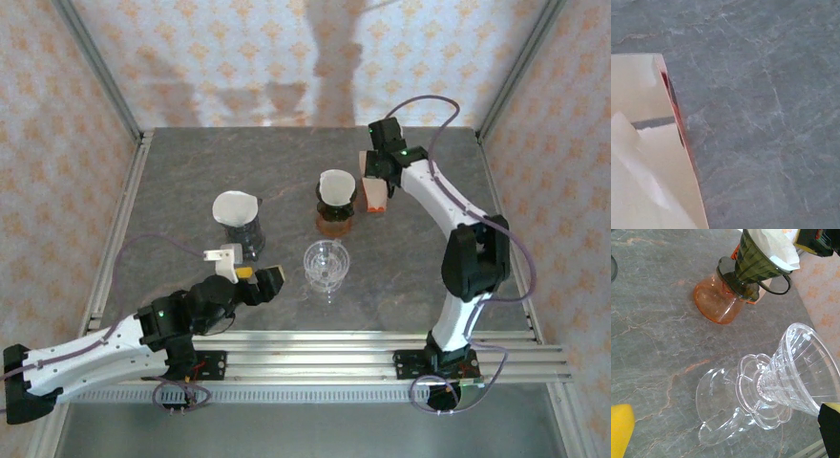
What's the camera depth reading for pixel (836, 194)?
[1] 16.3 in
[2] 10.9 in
[2] 10.9 in

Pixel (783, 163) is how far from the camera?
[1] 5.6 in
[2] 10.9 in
[2] 10.9 in

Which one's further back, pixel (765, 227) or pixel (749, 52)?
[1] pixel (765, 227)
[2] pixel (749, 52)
[2] pixel (749, 52)

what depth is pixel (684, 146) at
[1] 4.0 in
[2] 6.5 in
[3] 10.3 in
[3] 10.3 in

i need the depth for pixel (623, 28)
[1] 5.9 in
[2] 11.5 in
[2] 11.5 in

